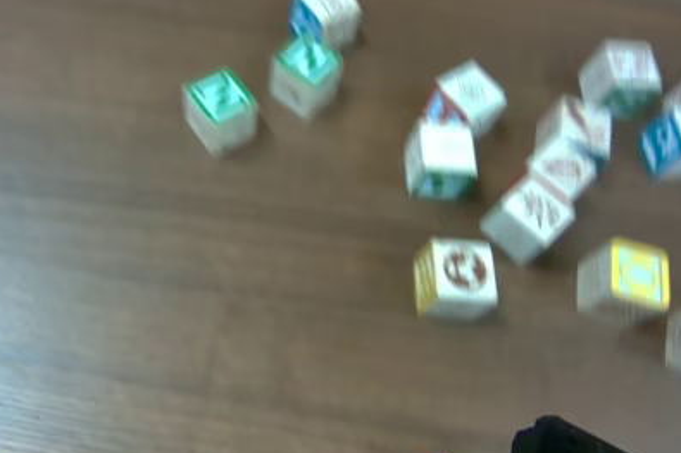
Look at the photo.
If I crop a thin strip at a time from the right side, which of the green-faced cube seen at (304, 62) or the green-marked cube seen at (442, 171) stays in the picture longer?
The green-faced cube
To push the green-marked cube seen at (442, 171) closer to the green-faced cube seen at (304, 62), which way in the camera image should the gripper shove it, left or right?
Left
